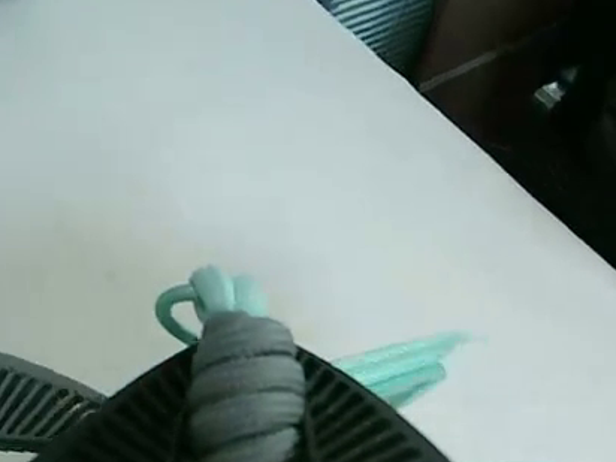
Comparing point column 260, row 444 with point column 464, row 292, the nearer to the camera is point column 260, row 444.
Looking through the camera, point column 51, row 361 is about 38 centimetres away.
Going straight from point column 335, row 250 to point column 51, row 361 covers 20 centimetres.
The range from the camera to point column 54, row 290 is 40 centimetres.
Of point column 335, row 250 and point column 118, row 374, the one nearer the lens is point column 118, row 374.
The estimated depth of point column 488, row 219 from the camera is 52 centimetres.
